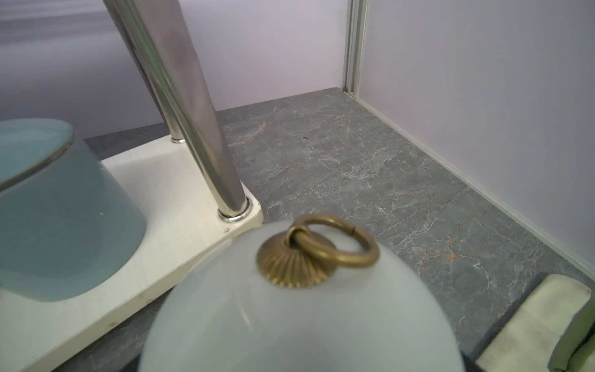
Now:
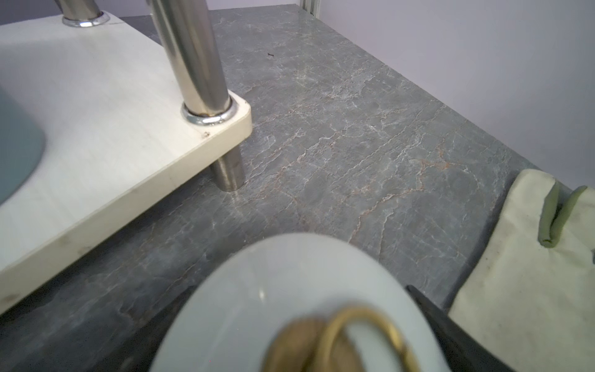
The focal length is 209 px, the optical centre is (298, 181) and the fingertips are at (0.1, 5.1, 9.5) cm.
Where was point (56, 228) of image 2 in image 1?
[138, 288]
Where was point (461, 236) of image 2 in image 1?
[453, 340]
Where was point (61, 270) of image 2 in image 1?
[137, 311]
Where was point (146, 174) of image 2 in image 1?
[187, 257]
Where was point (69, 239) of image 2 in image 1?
[143, 295]
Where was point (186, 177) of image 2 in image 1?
[213, 257]
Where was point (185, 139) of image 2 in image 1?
[214, 233]
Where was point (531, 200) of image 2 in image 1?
[552, 314]
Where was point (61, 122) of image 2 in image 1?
[155, 215]
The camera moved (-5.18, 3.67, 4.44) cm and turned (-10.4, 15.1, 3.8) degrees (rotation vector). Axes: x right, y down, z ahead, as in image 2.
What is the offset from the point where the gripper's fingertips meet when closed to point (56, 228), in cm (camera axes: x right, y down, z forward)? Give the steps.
In image 1: (138, 288)
Lens distortion: small, but non-square pixels can throw off triangulation
Depth ≈ 7.7 cm
Right of the camera = (x − centre x) × depth / focal length = (56 − 298) × 7.7 / 209 = -8.9 cm
Down from the camera = (y − centre y) × depth / focal length = (228 − 181) × 7.7 / 209 = 1.7 cm
From the fingertips = (right, down, depth) − fingertips = (-8.9, 1.7, 7.7) − (0.1, 5.1, 9.5) = (-9.0, -3.4, -1.8) cm
If I closed now, would that point be between the fingertips? no
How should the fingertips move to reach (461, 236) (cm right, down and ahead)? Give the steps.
In image 1: (453, 340)
Lens distortion: small
Without the rotation = (453, 340) rotated by (10.4, -15.1, -3.8) degrees = (377, 265)
Shift in x = 377 − 461 = -84 px
Pixels from centre = 377 − 298 = 79 px
Depth = (focal length × move right − pixels from centre × move ahead) / shift = (209 × (-5.18) − 79 × 4.44) / (-84) = (-1082.62 − 350.76) / (-84) = -1433.38 / (-84) = 17.1 cm
Right of the camera ≈ 13.4 cm
Down from the camera ≈ 4.2 cm
From the fingertips = (right, down, depth) − fingertips = (13.4, 4.2, 17.1) − (0.1, 5.1, 9.5) = (13.3, -0.9, 7.6) cm
If I closed now, would that point be between the fingertips? no
